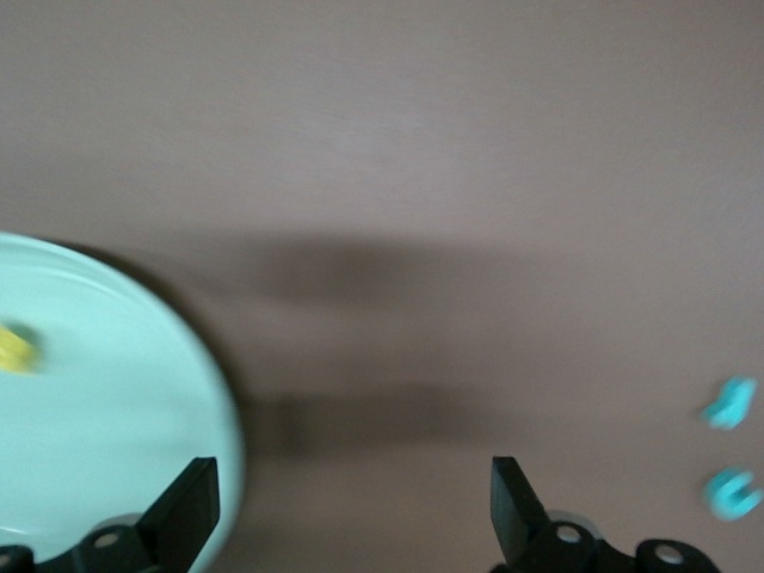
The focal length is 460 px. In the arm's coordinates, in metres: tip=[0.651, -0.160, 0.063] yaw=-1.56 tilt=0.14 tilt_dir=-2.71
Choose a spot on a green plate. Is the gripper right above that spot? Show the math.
Green plate: pixel (123, 399)
Spot straight below the gripper: (356, 382)
Error right in the picture ≈ -0.114 m
Error up in the picture ≈ -0.001 m
Picture right, in the arm's axes = (cos(yaw), sin(yaw)) = (cos(-1.56), sin(-1.56)) = (0.011, -1.000)
Picture up, in the arm's axes = (-sin(yaw), cos(yaw)) = (1.000, 0.011)
Move = error right * picture right + error up * picture up = -0.114 * (0.011, -1.000) + (-0.001) * (1.000, 0.011) = (-0.002, 0.114) m
Goal = tip + move = (0.651, -0.160) + (-0.002, 0.114) = (0.649, -0.046) m
Distance to move = sqrt((-0.002)^2 + 0.114^2) = 0.114 m
Lined up (within 0.02 m)? 0.114 >= 0.02, so no
